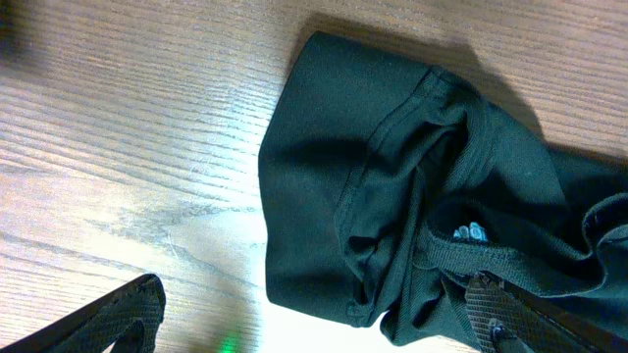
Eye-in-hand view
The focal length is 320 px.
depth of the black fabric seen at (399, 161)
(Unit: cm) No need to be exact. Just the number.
19

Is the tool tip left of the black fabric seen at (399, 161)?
Yes

